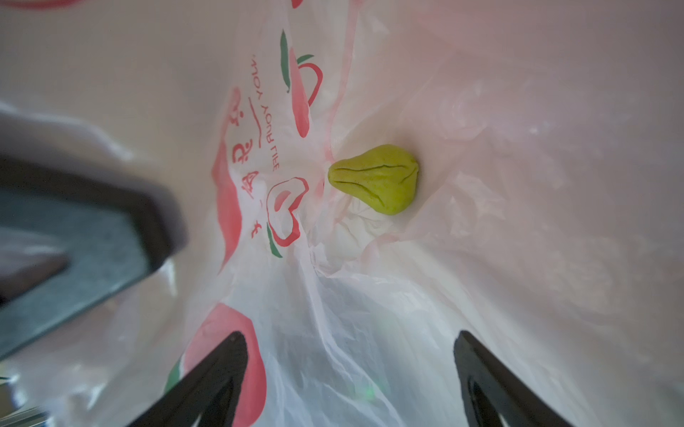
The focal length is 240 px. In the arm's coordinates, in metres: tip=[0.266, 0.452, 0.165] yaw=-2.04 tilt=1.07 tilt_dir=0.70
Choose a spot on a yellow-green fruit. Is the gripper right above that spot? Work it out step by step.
Yellow-green fruit: pixel (378, 175)
Spot straight below the gripper: (526, 268)
Offset right in the picture ≈ -0.095 m
Offset up in the picture ≈ 0.063 m
Picture right, in the arm's axes = (cos(yaw), sin(yaw)) = (cos(-2.04), sin(-2.04)) = (-0.452, -0.892)
Picture up, in the arm's axes = (-sin(yaw), cos(yaw)) = (0.892, -0.452)
Move = offset right · picture right + offset up · picture up = -0.095 · (-0.452, -0.892) + 0.063 · (0.892, -0.452) = (0.099, 0.056) m
Goal = tip + move = (0.266, 0.452) + (0.099, 0.056) = (0.365, 0.508) m
Length of the move = √(0.099² + 0.056²) = 0.114 m
Lined up (within 0.02 m)? 0.114 ≥ 0.02, so no
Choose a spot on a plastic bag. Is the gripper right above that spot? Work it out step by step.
Plastic bag: pixel (518, 63)
Spot straight below the gripper: (526, 268)
Offset right in the picture ≈ -0.013 m
Offset up in the picture ≈ 0.135 m
Picture right, in the arm's axes = (cos(yaw), sin(yaw)) = (cos(-2.04), sin(-2.04)) = (-0.452, -0.892)
Picture up, in the arm's axes = (-sin(yaw), cos(yaw)) = (0.892, -0.452)
Move = offset right · picture right + offset up · picture up = -0.013 · (-0.452, -0.892) + 0.135 · (0.892, -0.452) = (0.126, -0.049) m
Goal = tip + move = (0.266, 0.452) + (0.126, -0.049) = (0.392, 0.403) m
Length of the move = √(0.126² + (-0.049)²) = 0.135 m
Lined up (within 0.02 m)? 0.135 ≥ 0.02, so no
